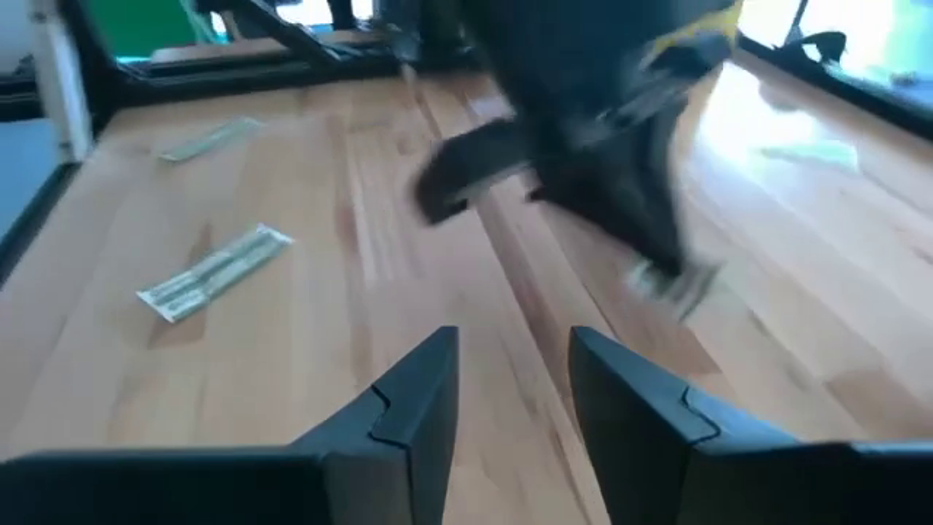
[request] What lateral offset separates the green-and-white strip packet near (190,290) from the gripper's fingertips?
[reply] 0.190 metres to the left
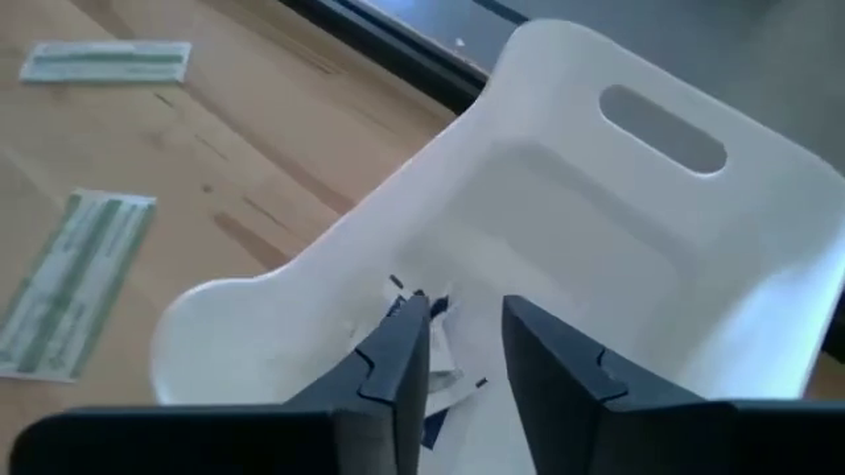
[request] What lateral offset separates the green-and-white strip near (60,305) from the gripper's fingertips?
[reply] 0.172 metres to the left
